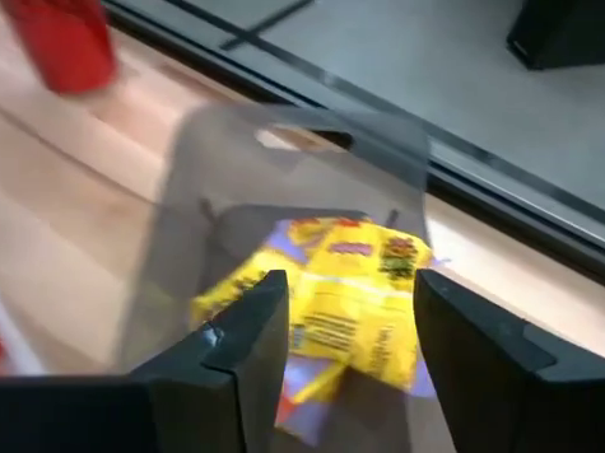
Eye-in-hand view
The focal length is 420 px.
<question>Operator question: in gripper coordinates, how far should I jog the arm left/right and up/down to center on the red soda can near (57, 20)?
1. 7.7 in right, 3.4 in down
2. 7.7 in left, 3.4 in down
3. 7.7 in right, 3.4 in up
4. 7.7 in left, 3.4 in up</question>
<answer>4. 7.7 in left, 3.4 in up</answer>
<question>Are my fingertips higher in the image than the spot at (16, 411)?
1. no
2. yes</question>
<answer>2. yes</answer>
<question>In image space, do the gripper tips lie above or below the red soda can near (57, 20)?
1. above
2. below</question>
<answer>2. below</answer>
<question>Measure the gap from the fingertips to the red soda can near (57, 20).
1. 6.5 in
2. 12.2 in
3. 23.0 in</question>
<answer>2. 12.2 in</answer>
